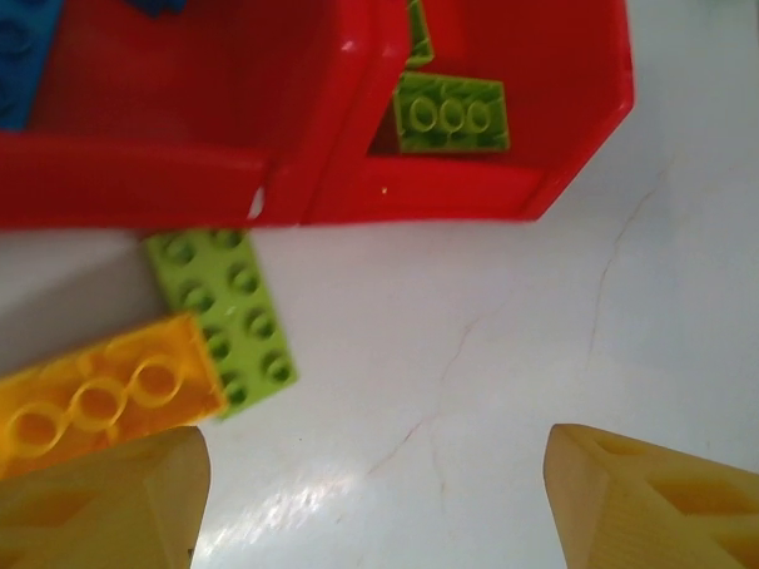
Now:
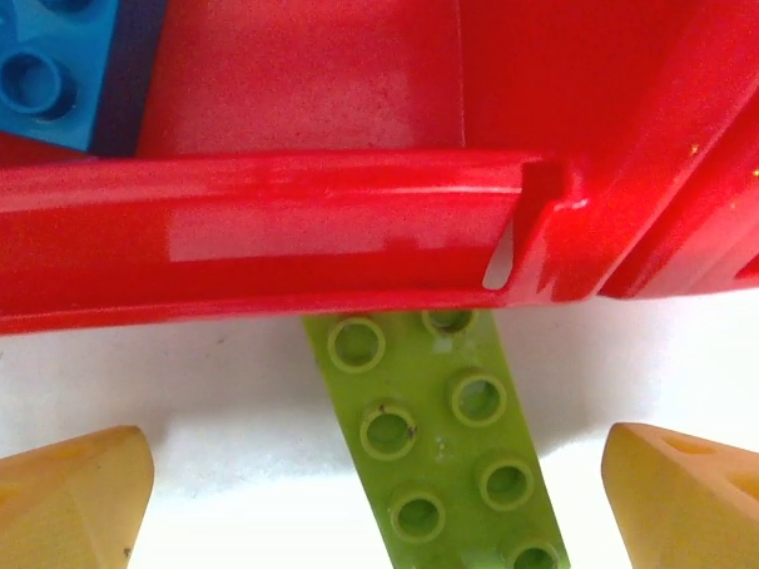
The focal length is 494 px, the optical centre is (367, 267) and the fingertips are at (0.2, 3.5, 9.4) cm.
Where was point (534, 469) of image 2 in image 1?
[277, 320]
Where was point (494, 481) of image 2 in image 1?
[258, 327]
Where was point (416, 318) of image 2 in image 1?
[211, 239]
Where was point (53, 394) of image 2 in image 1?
out of view
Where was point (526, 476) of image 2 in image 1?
[274, 324]
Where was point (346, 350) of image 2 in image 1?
[173, 255]
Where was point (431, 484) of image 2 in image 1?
[224, 329]
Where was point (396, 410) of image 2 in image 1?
[204, 287]
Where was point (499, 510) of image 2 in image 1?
[261, 343]
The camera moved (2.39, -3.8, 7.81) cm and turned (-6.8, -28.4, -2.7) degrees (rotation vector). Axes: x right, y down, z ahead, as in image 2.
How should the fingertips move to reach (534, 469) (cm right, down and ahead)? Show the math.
Match in image 1: (277, 320)
Lens distortion: small
Without the rotation = (277, 320) rotated by (6.8, 28.4, 2.7) degrees = (527, 262)
Parallax in y = 262 − 469 = -207 px
Pixels from centre = 262 − 267 = -5 px
Depth = (focal length × move down − pixels from centre × move ahead) / parallax = (494 × (-3.8) − (-5) × 7.81) / (-207) = (-1877.2 − (-39.05)) / (-207) = -1838.15 / (-207) = 8.9 cm
Right of the camera = (x − centre x) × depth / focal length = (534 − 367) × 8.9 / 494 = 3.0 cm
Down from the camera = (y − centre y) × depth / focal length = (469 − 267) × 8.9 / 494 = 3.6 cm
From the fingertips = (right, down, depth) − fingertips = (3.0, 3.6, 8.9) − (0.2, 3.5, 9.4) = (2.8, 0.1, -0.5) cm
Between the fingers? maybe
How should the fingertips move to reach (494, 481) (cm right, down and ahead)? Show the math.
Match in image 1: (258, 327)
Lens distortion: small
Without the rotation = (258, 327) rotated by (6.8, 28.4, 2.7) degrees = (507, 268)
Parallax in y = 268 − 481 = -213 px
Pixels from centre = 268 − 267 = 1 px
Depth = (focal length × move down − pixels from centre × move ahead) / parallax = (494 × (-3.8) − 1 × 7.81) / (-213) = (-1877.2 − 7.81) / (-213) = -1885.01 / (-213) = 8.8 cm
Right of the camera = (x − centre x) × depth / focal length = (494 − 367) × 8.8 / 494 = 2.3 cm
Down from the camera = (y − centre y) × depth / focal length = (481 − 267) × 8.8 / 494 = 3.8 cm
From the fingertips = (right, down, depth) − fingertips = (2.3, 3.8, 8.8) − (0.2, 3.5, 9.4) = (2.1, 0.3, -0.6) cm
Between the fingers? maybe
